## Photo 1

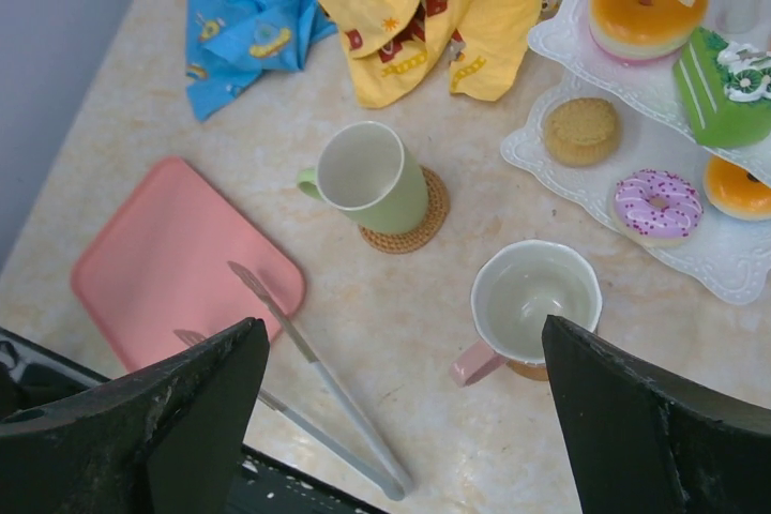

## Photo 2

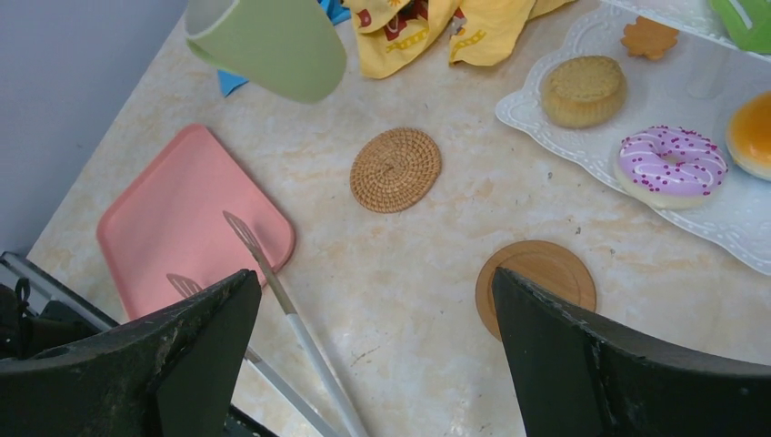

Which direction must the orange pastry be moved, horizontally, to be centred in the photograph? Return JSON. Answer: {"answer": "left"}
